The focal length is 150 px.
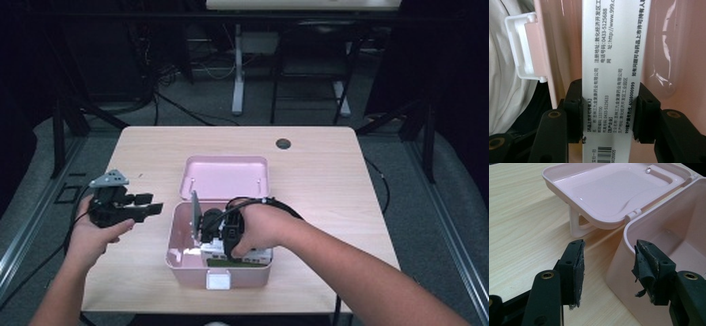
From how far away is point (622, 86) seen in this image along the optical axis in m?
0.078

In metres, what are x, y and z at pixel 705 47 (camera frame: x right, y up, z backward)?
(0.121, 0.038, -0.169)

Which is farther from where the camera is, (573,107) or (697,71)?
(697,71)

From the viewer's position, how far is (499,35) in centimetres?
21.4

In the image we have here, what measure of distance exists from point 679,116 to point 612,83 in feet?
0.115

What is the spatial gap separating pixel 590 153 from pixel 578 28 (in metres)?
0.158

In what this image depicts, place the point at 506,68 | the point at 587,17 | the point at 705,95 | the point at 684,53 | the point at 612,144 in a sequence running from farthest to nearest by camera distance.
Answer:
the point at 506,68 > the point at 684,53 > the point at 705,95 > the point at 612,144 > the point at 587,17

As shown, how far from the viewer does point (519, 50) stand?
105 millimetres

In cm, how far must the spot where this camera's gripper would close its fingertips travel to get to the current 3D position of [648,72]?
13.0

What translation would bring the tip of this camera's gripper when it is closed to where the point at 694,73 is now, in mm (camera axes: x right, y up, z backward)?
(116, 16, -73)

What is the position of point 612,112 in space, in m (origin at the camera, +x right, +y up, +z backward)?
(0.008, -0.017, -0.083)

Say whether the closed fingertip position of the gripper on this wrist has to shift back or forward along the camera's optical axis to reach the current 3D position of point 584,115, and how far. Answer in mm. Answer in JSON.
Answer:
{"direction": "back", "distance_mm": 30}

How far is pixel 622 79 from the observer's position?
0.077 m

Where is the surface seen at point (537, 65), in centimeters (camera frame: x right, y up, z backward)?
(-3.6, 1.0, -8.7)

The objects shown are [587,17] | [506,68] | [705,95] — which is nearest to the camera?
[587,17]

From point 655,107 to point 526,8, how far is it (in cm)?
24.0

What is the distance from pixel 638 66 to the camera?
2.96 inches

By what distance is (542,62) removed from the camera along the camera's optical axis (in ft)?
0.285

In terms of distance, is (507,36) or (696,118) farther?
(507,36)

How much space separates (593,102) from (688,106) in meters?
0.163

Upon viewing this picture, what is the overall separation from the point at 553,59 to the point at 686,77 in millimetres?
183

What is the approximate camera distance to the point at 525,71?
0.361 ft

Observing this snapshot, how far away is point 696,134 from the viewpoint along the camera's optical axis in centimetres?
5.8

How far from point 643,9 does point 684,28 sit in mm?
170

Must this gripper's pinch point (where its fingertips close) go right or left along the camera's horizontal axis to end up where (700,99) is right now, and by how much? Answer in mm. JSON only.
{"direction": "right", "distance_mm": 113}

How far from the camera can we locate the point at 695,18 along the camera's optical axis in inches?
7.26

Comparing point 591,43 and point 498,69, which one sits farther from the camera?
point 498,69
